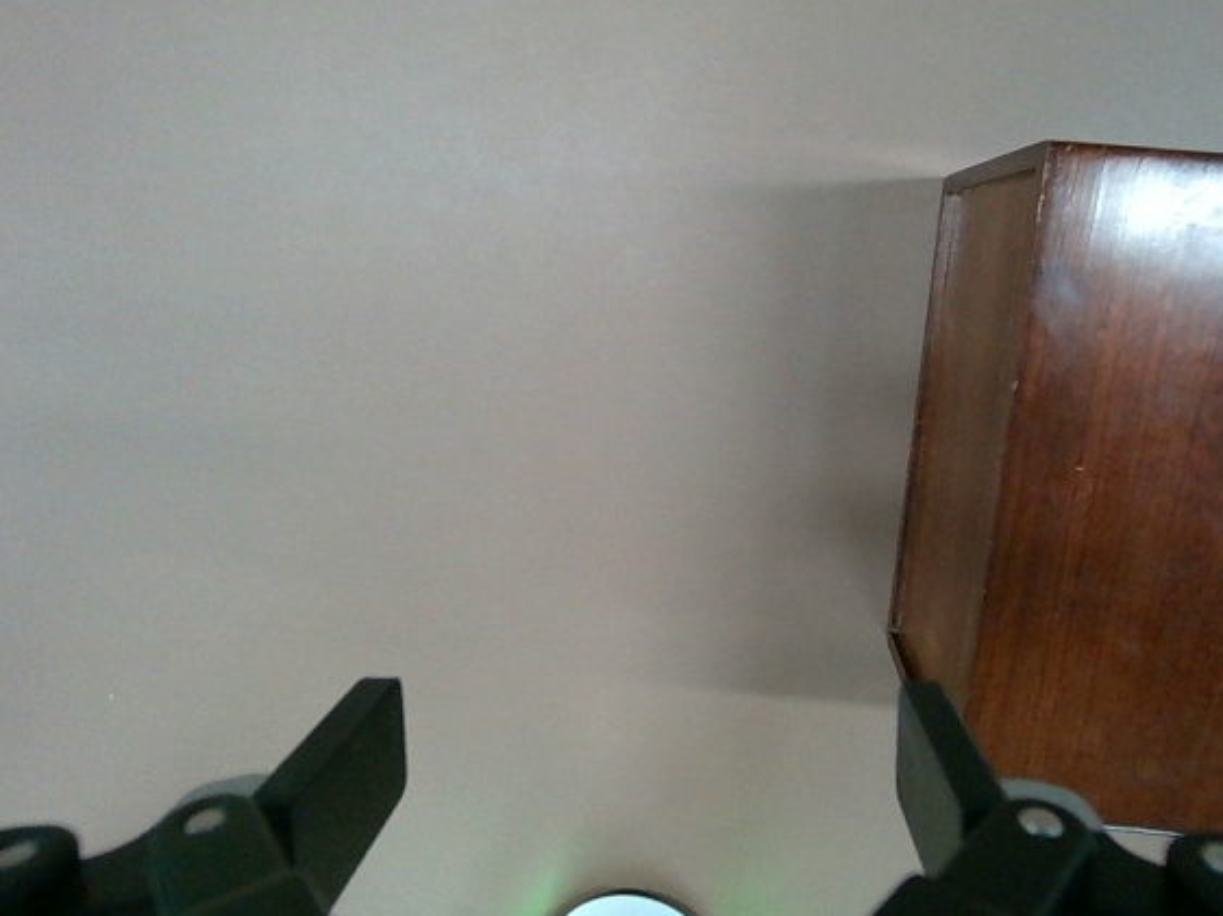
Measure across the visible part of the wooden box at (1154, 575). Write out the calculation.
Real size ≈ 33.7 cm
Opposite edges: (1134, 823), (1188, 155)
Size in pixels = sqrt((1188 - 1134)^2 + (823 - 155)^2) = 670 px
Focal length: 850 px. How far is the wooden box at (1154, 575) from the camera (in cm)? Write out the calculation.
Depth = focal length * real size / size in pixels = 850 * 33.7 / 670 = 42.8 cm
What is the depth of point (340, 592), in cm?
66.9
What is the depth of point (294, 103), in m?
0.603
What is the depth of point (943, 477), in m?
0.527
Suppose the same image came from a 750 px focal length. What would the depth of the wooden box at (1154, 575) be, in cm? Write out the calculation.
Depth = focal length * real size / size in pixels = 750 * 33.7 / 670 = 37.7 cm
